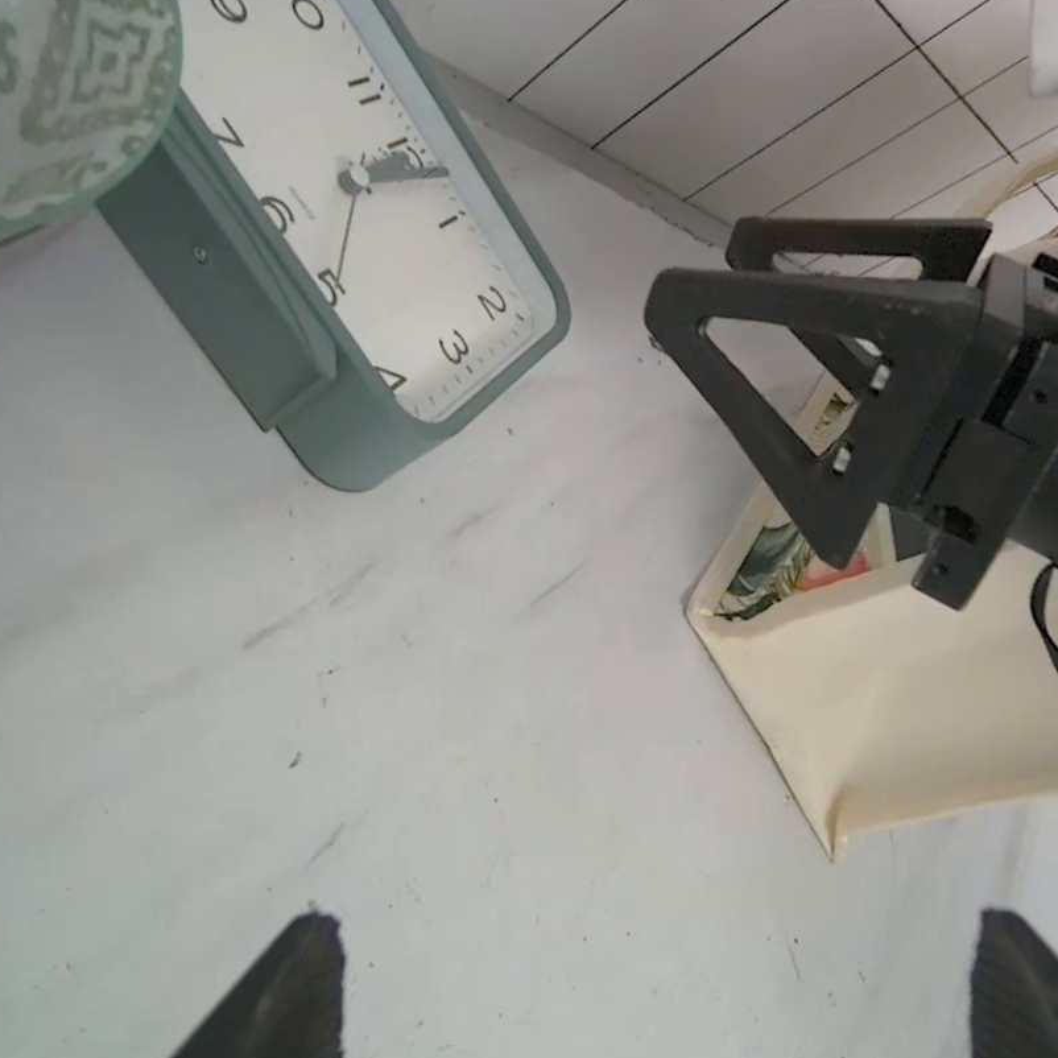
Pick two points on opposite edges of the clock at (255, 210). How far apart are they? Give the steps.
Real size ~ 10.7 cm
Edge pixels: (149, 279), (441, 91)
Size in the image = sqrt((441 - 149)**2 + (279 - 91)**2) = 347 px
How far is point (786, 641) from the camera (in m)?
0.359
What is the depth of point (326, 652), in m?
0.246
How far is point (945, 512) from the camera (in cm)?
20.3
